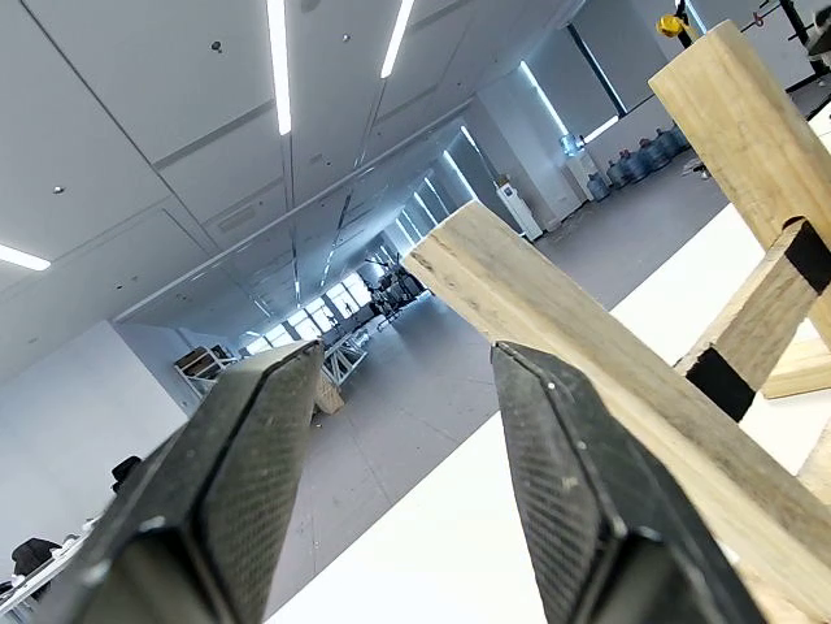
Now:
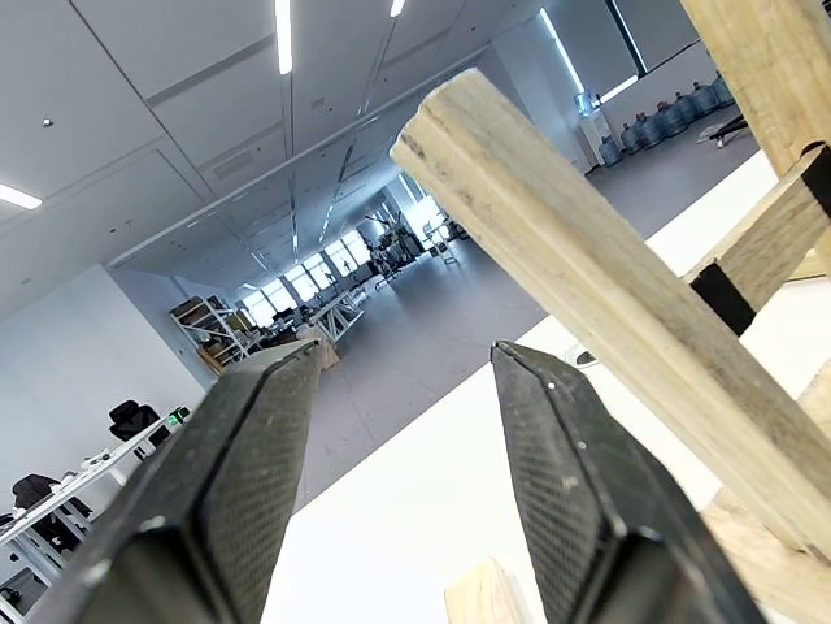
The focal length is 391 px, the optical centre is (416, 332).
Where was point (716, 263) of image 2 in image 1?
[712, 347]
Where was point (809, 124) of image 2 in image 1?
[787, 201]
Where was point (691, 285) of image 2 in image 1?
[690, 374]
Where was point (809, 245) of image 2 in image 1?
[799, 318]
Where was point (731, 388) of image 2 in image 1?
[740, 477]
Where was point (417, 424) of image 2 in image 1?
[429, 480]
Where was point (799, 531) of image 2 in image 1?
[820, 607]
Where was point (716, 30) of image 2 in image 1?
[690, 119]
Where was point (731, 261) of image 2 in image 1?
[726, 344]
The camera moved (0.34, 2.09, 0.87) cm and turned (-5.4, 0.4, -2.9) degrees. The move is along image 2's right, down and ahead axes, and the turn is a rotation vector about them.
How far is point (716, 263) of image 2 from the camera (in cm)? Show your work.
Match in image 1: (712, 347)
Lens distortion: small
With the camera's turn undone = (712, 347) rotated by (5.4, -0.4, 2.9) degrees = (707, 325)
Disparity in y = 325 - 263 = 62 px
Pixels from centre = 325 - 332 = -7 px
Depth = (focal length × move down - pixels from centre × move ahead) / disparity = (391 × 2.09 - (-7) × 0.87) / 62 = (817.19 - (-6.09)) / 62 = 823.28 / 62 = 13.3 cm
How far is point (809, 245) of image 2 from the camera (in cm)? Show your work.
Match in image 1: (799, 318)
Lens distortion: small
With the camera's turn undone = (799, 318) rotated by (5.4, -0.4, 2.9) degrees = (797, 300)
Disparity in y = 300 - 245 = 55 px
Pixels from centre = 300 - 332 = -32 px
Depth = (focal length × move down - pixels from centre × move ahead) / disparity = (391 × 2.09 - (-32) × 0.87) / 55 = (817.19 - (-27.84)) / 55 = 845.03 / 55 = 15.4 cm
